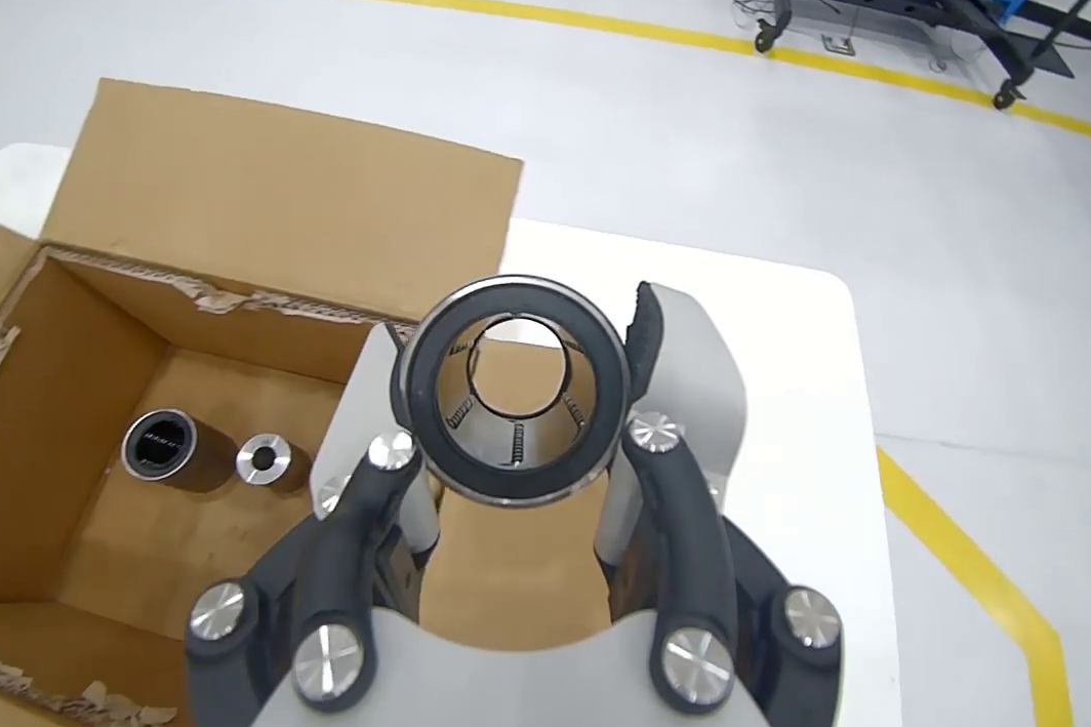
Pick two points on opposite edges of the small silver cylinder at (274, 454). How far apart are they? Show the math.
Real size ≈ 3.6 cm
Edges: (266, 487), (279, 436)
Size in the image = √((279 − 266)² + (487 − 436)²) = 53 px
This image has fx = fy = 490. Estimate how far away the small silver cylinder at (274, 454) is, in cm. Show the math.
Depth = focal length × real size / size in the image = 490 × 3.6 / 53 = 33.3 cm
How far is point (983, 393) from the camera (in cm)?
114.4
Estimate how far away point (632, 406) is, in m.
0.087
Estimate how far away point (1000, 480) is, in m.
1.034
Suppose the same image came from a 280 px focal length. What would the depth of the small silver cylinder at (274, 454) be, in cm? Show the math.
Depth = focal length × real size / size in the image = 280 × 3.6 / 53 = 19.0 cm
